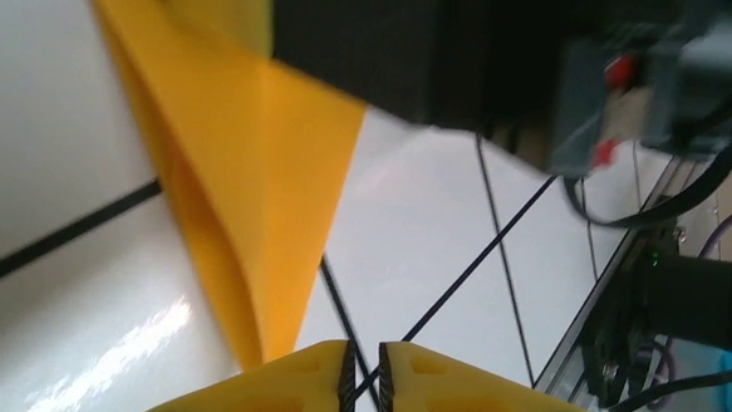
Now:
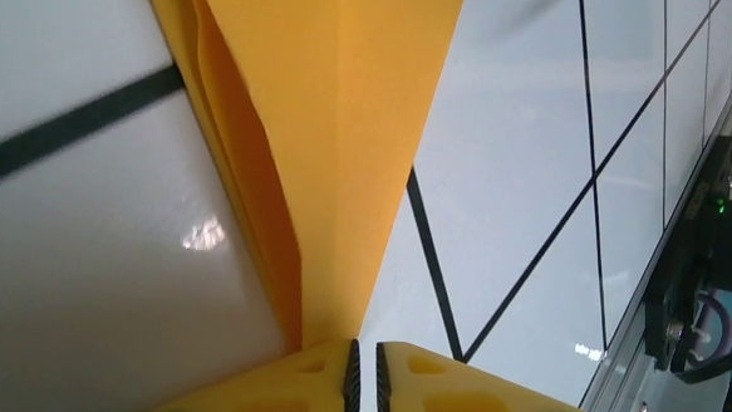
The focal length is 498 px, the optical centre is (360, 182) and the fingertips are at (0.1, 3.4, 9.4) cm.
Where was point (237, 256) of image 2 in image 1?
[197, 309]
